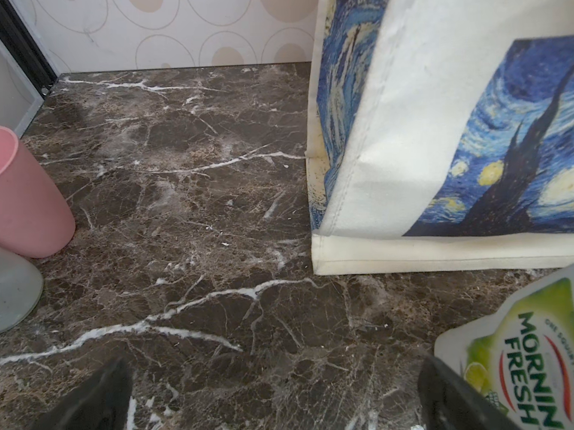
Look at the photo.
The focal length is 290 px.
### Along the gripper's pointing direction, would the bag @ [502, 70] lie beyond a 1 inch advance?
Yes

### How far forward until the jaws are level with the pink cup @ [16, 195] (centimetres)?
14.9 centimetres from the fingertips.

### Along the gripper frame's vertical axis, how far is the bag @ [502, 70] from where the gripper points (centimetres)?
Shift 8.2 centimetres up.

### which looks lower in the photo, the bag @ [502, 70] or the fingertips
The fingertips are lower in the photo.

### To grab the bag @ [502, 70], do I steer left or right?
From what I can see, right.

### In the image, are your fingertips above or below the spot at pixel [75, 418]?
In the image, the fingertips are above the spot at pixel [75, 418].

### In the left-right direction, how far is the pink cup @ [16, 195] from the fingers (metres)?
Probably 0.207 metres left.

